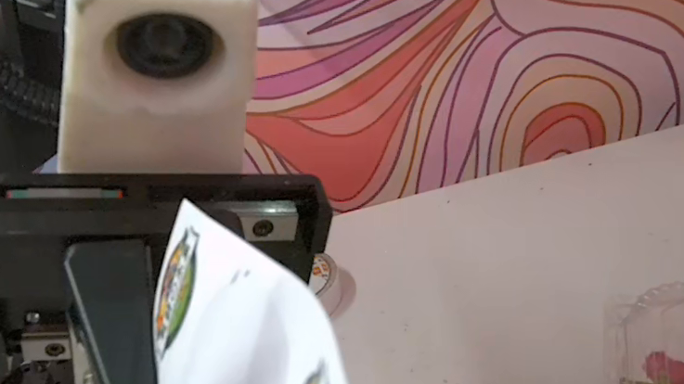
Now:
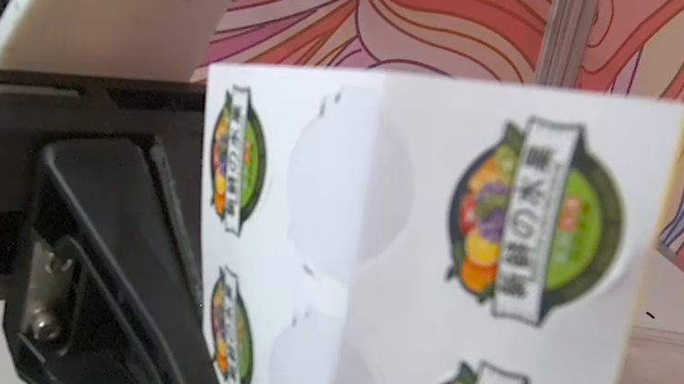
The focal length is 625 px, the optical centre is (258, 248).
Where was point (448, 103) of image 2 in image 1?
moved
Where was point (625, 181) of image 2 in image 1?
moved
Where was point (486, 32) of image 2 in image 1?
out of view
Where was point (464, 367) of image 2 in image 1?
moved
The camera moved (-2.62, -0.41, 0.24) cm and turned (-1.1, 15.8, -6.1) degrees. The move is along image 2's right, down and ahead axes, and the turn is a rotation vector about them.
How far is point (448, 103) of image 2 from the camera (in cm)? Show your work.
Match in image 1: it moved, so can't triangulate
Estimated depth: about 7.7 cm
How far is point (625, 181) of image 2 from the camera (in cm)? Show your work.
Match in image 1: it moved, so can't triangulate
Estimated depth: about 6.7 cm
